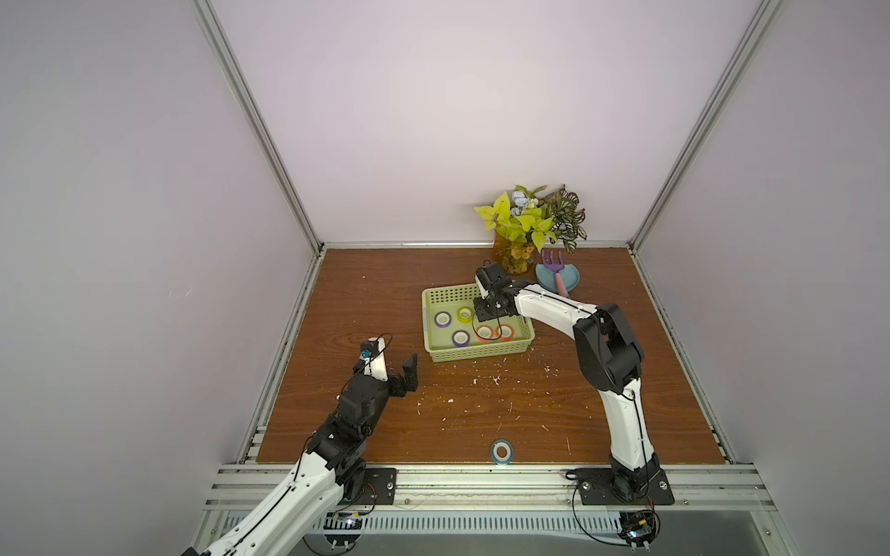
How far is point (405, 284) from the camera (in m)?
1.129
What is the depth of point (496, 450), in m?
0.796
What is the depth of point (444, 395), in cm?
88.3
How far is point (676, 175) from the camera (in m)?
1.005
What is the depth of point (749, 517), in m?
0.717
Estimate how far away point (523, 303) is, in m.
0.711
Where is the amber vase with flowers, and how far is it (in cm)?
(521, 221), 93.1 cm
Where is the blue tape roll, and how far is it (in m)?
(502, 450), 0.798 m
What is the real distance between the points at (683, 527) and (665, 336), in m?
0.481
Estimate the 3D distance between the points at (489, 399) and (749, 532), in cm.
60.1
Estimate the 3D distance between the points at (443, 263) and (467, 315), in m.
0.244
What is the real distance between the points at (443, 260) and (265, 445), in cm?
73.2
